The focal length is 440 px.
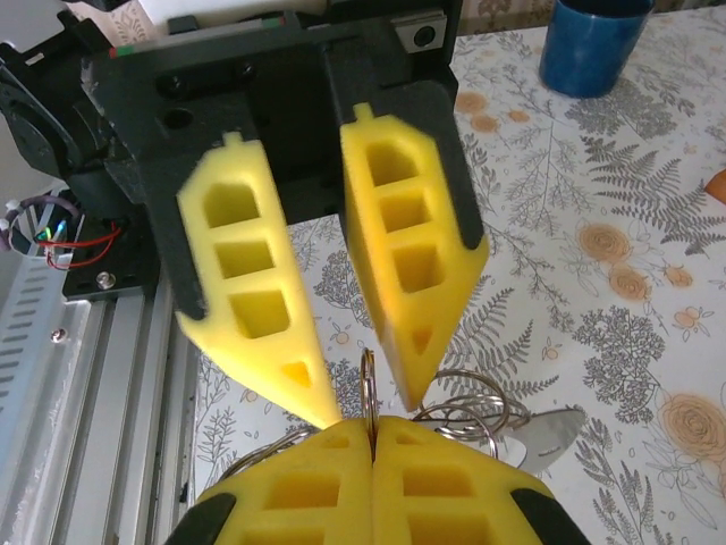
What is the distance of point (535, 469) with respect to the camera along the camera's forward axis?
0.26 metres

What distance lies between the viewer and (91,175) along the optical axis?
0.33 metres

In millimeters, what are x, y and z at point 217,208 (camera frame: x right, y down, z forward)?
(-32, -14, 96)

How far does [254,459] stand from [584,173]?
36.4cm

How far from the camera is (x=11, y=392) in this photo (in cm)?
30.0

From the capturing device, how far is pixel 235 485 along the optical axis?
6.6 centimetres

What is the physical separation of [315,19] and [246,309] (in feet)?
0.28

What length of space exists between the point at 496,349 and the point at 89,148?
30.7 centimetres

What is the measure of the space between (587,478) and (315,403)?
232mm

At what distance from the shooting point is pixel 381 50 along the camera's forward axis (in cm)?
10.5

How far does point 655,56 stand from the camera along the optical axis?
0.52 metres

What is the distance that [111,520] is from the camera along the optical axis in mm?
252

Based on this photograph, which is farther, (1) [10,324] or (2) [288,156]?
(1) [10,324]

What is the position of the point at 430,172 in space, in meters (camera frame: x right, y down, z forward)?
(0.014, -0.022, 0.100)

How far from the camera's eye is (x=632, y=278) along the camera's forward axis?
333mm

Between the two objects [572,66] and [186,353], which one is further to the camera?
[572,66]

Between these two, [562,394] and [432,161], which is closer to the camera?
[432,161]
